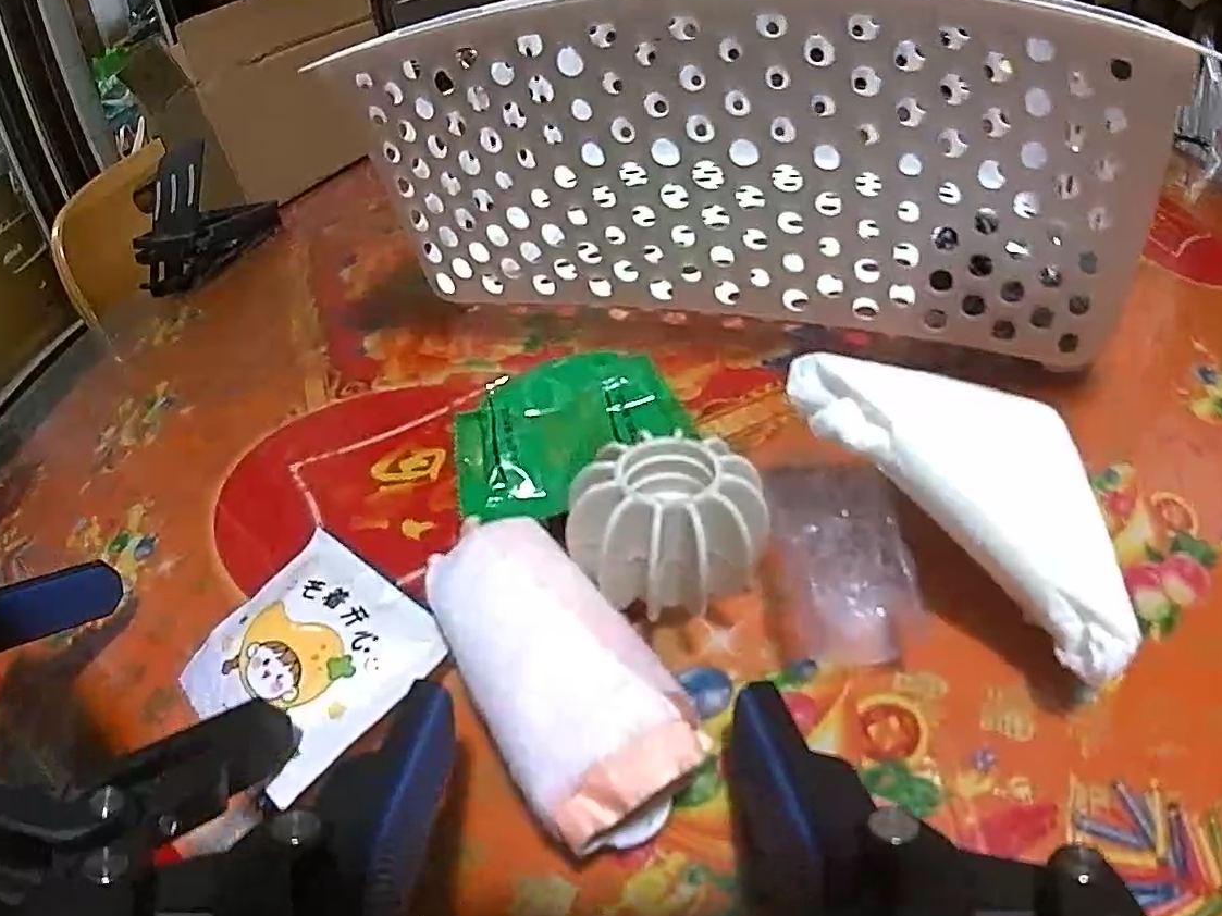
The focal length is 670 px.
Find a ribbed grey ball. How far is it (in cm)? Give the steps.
Location: (666, 521)
Opposite edges: (566, 541), (768, 511)
Size in the image = sqrt((768 - 566)^2 + (541 - 511)^2) = 204 px
Real size ≈ 4.3 cm
Distance = focal length * real size / size in the image = 670 * 4.3 / 204 = 14.1 cm
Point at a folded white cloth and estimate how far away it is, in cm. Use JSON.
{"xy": [971, 494], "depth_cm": 12.4}
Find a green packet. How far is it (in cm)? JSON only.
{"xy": [563, 434], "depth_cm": 18.6}
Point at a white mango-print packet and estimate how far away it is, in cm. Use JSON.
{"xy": [312, 646], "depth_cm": 15.3}
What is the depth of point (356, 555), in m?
0.19
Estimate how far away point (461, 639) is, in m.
0.13
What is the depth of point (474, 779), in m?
0.14
